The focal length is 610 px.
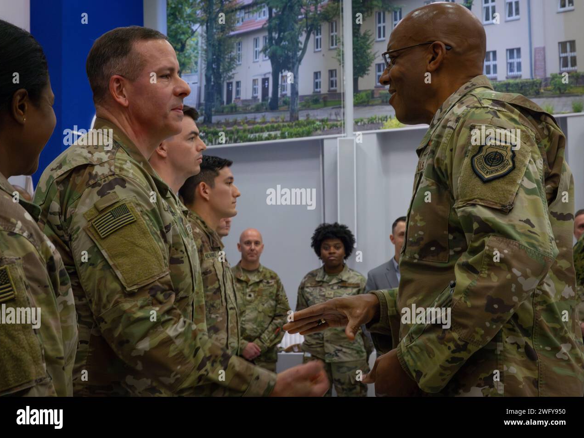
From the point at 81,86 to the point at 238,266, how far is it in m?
2.39

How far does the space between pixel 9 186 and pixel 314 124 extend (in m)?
6.98

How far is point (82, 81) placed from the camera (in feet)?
20.0

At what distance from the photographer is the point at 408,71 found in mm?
1962

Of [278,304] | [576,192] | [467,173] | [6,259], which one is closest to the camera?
[6,259]

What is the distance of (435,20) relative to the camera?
1.91m

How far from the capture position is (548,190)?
172 cm

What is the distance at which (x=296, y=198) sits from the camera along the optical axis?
841 cm

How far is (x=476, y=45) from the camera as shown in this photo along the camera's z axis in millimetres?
1908

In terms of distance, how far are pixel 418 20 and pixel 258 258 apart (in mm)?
4195

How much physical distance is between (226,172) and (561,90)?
496cm

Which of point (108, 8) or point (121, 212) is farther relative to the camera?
point (108, 8)

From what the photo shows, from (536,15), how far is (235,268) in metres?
4.63

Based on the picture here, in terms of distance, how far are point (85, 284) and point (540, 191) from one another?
121 centimetres

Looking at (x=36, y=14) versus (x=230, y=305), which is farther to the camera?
(x=36, y=14)

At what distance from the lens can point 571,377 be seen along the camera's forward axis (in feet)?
5.28

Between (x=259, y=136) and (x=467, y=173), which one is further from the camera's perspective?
(x=259, y=136)

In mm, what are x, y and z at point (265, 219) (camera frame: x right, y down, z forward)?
(-366, 6, 8453)

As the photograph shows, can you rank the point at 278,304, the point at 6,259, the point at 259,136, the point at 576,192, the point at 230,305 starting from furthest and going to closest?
the point at 259,136 → the point at 576,192 → the point at 278,304 → the point at 230,305 → the point at 6,259

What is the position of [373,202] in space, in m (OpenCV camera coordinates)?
(1.06, -0.21, 7.85)

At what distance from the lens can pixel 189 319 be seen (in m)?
1.85

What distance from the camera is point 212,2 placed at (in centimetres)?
885

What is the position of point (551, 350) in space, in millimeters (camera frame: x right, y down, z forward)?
(688, 348, 1609)
